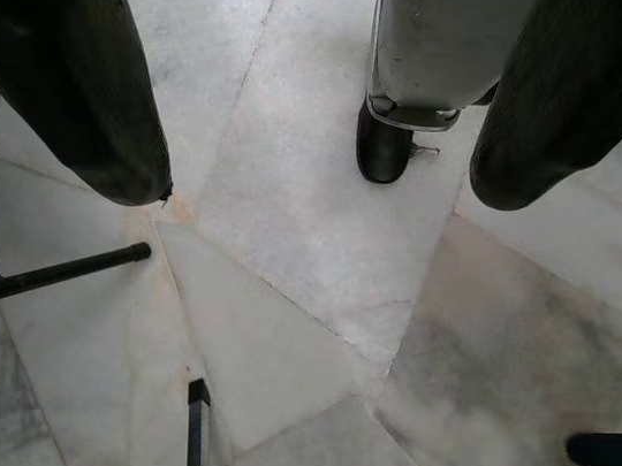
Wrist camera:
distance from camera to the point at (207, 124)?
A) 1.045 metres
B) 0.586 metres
B)

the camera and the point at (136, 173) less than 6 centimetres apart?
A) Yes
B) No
B)

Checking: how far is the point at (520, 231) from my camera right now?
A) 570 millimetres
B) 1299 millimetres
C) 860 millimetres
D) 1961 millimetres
A)

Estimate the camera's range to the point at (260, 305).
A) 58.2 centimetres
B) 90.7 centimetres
A)

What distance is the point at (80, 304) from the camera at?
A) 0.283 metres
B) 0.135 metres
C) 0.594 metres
C)

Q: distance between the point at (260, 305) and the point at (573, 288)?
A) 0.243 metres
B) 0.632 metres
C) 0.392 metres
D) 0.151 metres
C)

